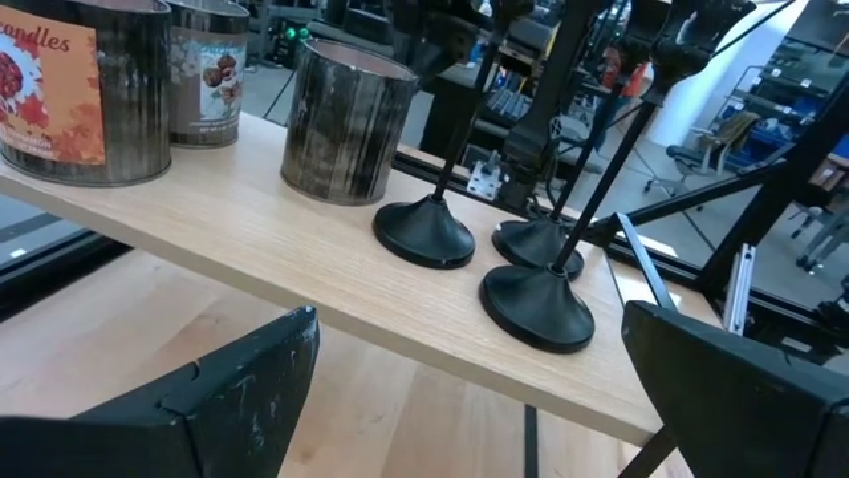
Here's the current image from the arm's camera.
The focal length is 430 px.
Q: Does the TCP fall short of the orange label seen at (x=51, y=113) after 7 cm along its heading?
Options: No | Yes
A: Yes
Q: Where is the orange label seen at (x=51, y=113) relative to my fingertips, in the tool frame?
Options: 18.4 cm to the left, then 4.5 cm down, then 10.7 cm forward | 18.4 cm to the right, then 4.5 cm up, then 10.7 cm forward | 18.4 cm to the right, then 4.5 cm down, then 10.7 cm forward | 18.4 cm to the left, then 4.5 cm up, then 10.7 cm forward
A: 18.4 cm to the left, then 4.5 cm up, then 10.7 cm forward
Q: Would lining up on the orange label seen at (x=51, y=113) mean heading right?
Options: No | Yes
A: No
